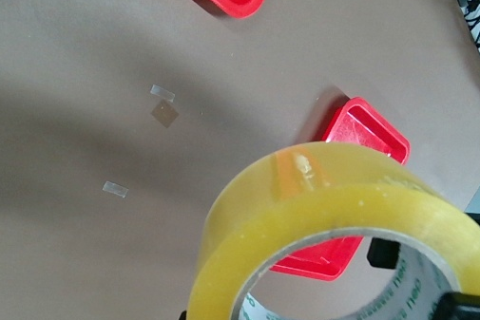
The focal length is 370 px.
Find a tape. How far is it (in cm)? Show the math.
Position in the image: (308, 194)
Edges: (193, 287), (477, 224)
Apparent span = sqrt((477 - 193)^2 + (287 - 224)^2) = 291 px
Physical span ≈ 8.9 cm
Distance = focal length * physical span / apparent span = 370 * 8.9 / 291 = 11.3 cm
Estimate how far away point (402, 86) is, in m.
0.726
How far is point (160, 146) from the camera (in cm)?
47.5
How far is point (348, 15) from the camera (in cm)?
57.0
